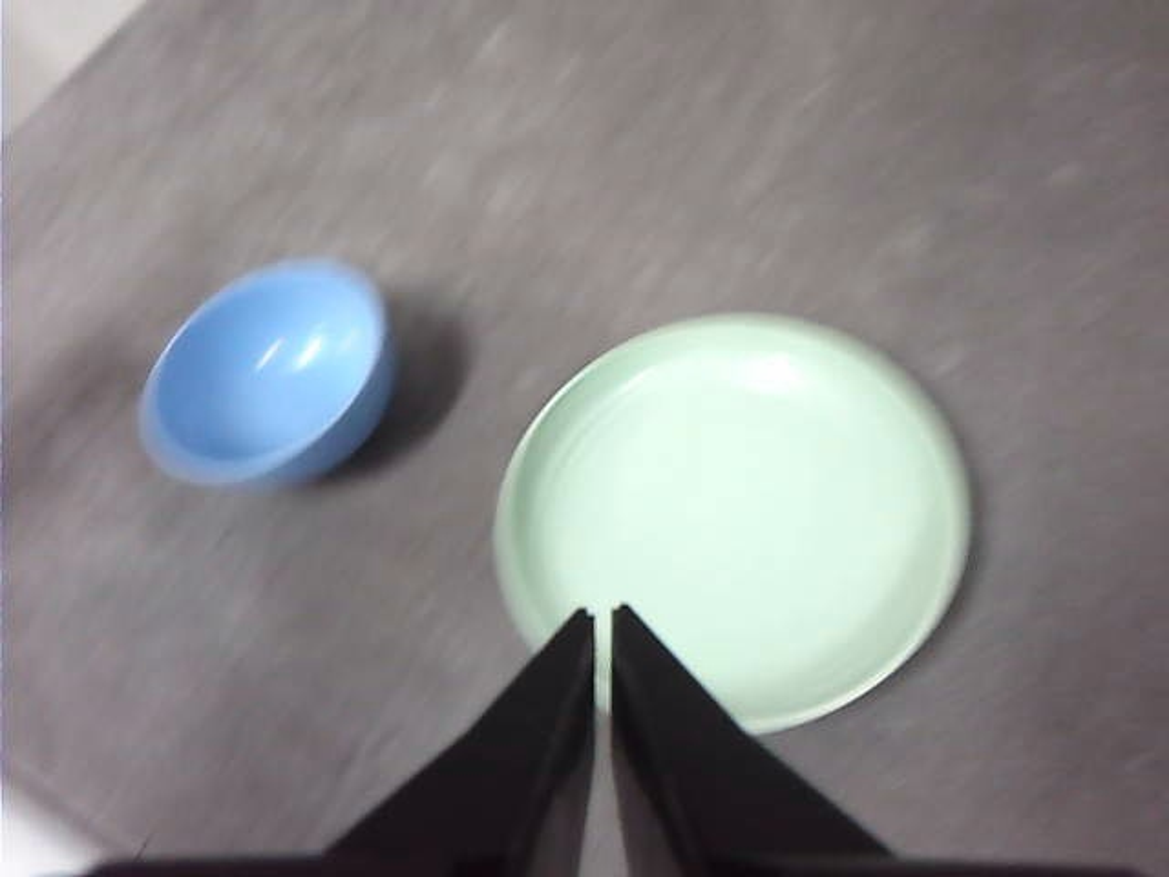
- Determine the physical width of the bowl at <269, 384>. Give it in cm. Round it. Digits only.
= 13
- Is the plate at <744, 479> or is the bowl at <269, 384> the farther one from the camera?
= bowl
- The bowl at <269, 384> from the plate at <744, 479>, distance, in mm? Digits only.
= 280
